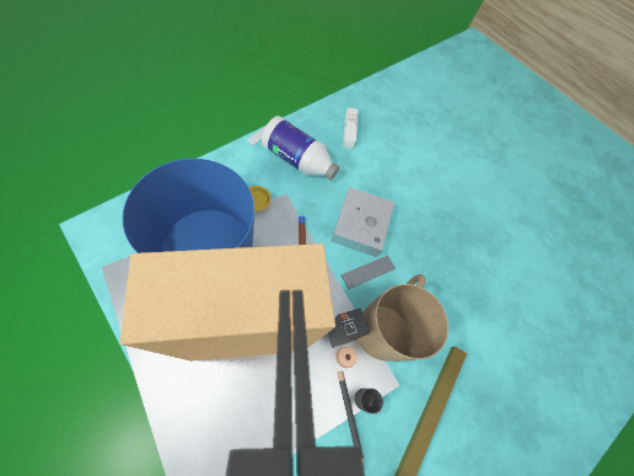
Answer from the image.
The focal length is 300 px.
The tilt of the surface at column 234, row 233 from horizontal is 0 deg.
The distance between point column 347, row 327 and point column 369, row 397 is 0.14 m.
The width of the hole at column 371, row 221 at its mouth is 0.02 m.
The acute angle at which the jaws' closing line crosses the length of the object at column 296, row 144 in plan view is 39 deg.
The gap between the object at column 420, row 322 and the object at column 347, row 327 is 0.01 m.
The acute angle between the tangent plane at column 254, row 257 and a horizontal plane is 0 deg.
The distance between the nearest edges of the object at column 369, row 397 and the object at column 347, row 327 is 0.07 m.
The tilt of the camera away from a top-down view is 27 deg.
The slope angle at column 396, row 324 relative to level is 1 deg.
